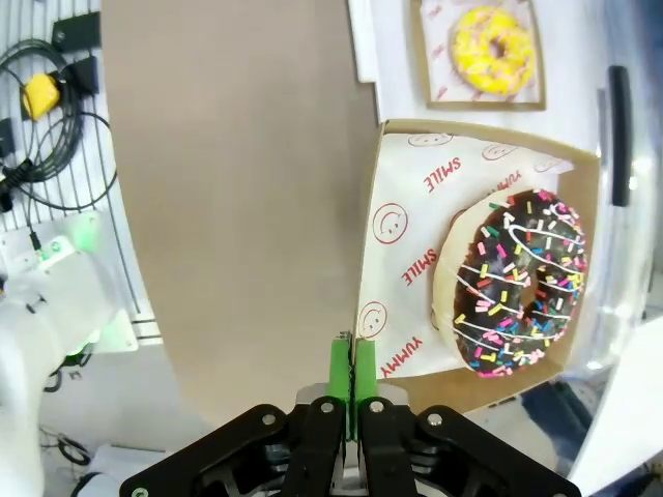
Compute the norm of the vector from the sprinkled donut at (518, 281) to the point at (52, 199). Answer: 61.7 centimetres
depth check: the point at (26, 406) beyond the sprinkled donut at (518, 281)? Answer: yep
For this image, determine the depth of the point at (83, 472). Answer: 156.9 centimetres
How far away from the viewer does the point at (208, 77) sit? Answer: 32.3 centimetres
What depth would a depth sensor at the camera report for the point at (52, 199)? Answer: 46.9 centimetres
